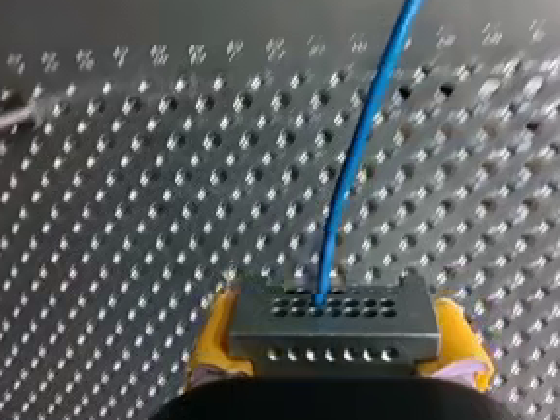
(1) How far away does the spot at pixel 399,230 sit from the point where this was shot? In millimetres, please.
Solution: Depth: 307mm.
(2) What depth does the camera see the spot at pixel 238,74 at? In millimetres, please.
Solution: Roughly 294mm from the viewpoint.
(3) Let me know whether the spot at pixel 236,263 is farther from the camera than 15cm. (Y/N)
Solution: Y
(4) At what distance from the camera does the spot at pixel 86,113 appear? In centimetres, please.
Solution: Estimated at 32.2cm.
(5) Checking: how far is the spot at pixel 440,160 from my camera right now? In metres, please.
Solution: Depth: 0.288m.
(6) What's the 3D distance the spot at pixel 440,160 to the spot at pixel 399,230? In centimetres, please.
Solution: I get 4.4cm.
